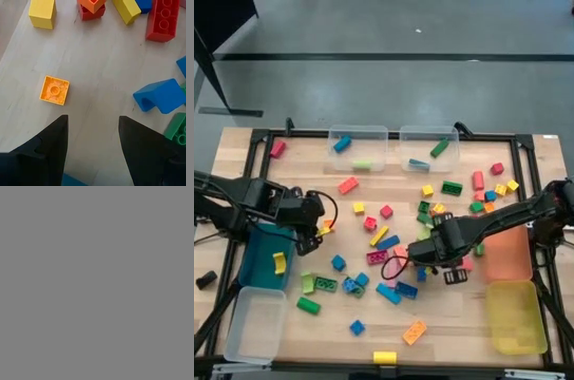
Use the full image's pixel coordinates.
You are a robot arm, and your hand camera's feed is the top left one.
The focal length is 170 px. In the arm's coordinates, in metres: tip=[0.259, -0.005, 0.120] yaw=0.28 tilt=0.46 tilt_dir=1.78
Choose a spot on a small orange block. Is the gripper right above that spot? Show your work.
Small orange block: pixel (55, 90)
Where the gripper would land: (78, 117)
Error right in the image: about -0.032 m
Error up in the image: about 0.036 m
Image right, in the arm's axes = (cos(yaw), sin(yaw)) = (cos(0.28), sin(0.28)) = (0.961, 0.276)
Image up, in the arm's axes = (-sin(yaw), cos(yaw)) = (-0.276, 0.961)
Move = error right * image right + error up * image up = -0.032 * (0.961, 0.276) + 0.036 * (-0.276, 0.961) = (-0.041, 0.026) m
New position = tip + move = (0.259, -0.005) + (-0.041, 0.026) = (0.218, 0.021) m
Distance to move = sqrt((-0.041)^2 + 0.026^2) = 0.049 m
Lined up (within 0.02 m)? 0.049 >= 0.02, so no
